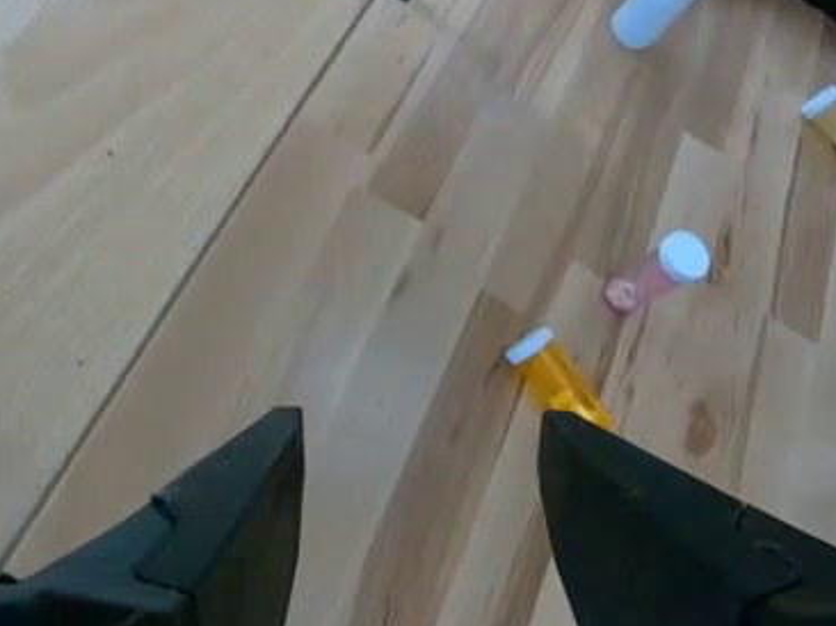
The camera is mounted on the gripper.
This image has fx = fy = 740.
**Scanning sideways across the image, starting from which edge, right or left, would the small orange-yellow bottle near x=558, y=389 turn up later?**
Left

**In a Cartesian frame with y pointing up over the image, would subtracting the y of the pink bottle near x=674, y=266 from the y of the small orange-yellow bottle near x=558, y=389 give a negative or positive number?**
Negative

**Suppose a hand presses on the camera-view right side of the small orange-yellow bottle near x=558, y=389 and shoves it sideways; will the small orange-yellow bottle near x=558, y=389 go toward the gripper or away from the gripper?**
Toward the gripper

